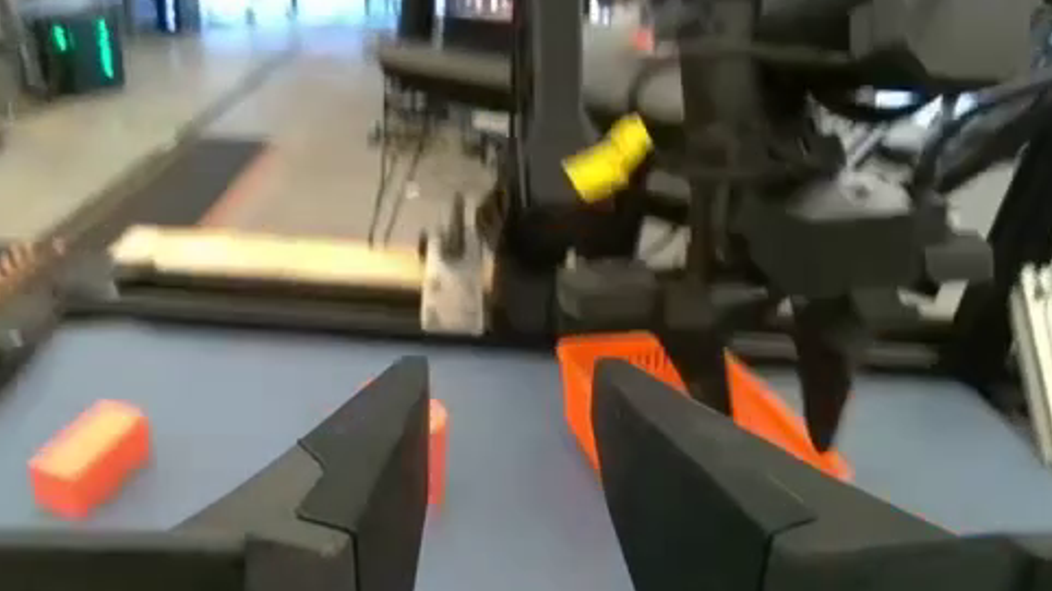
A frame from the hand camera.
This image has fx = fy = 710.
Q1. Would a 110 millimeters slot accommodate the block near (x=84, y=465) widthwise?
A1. yes

